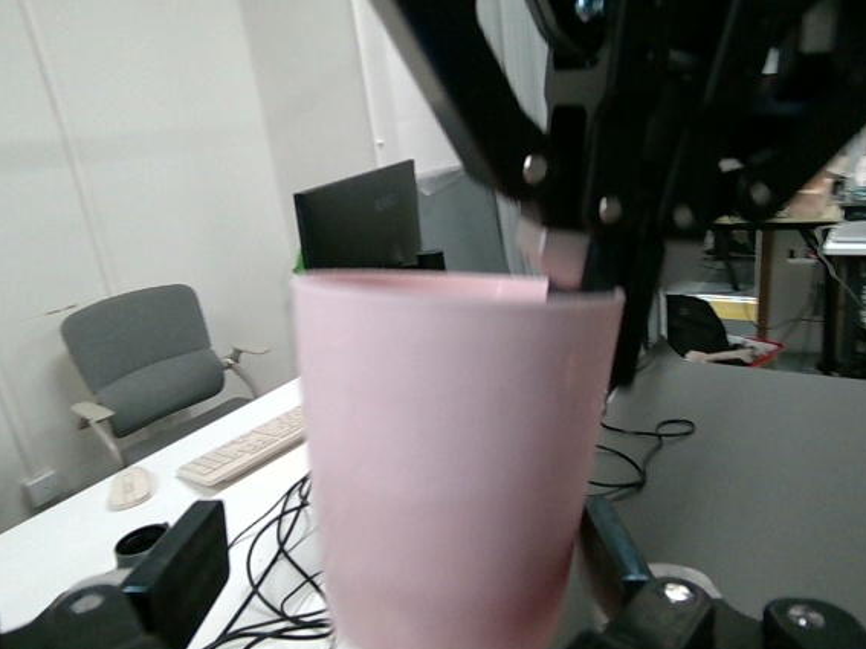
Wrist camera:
Q1. Aligning with the cup @ (451,443). Lateral correction? Vertical correction?
A) right by 12 millimetres and down by 44 millimetres B) right by 12 millimetres and up by 44 millimetres
A1. B

